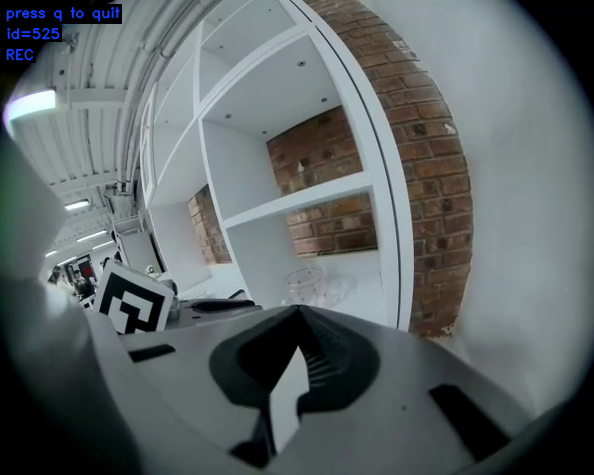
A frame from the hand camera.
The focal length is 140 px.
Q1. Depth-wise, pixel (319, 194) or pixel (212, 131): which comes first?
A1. pixel (319, 194)

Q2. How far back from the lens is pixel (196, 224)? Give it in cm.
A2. ~90cm

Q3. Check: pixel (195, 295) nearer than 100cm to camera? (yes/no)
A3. yes

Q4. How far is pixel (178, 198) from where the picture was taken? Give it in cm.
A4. ~65cm

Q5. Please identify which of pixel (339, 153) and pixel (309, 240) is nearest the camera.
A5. pixel (339, 153)

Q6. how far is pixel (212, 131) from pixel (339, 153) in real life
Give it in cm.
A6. ~36cm

